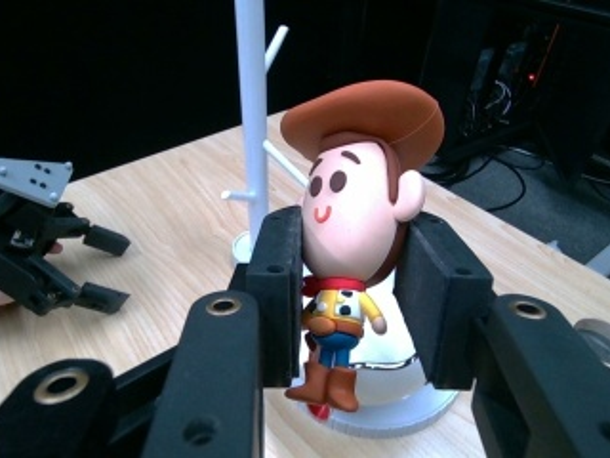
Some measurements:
the spot at pixel column 164, row 325 range from camera = 38 centimetres
depth reading for the cowboy figurine at column 353, row 220 = 9 centimetres
the spot at pixel column 549, row 407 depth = 5 centimetres
camera-to-spot at pixel column 183, row 60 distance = 90 centimetres
the spot at pixel column 506, row 147 z distance from camera = 185 centimetres
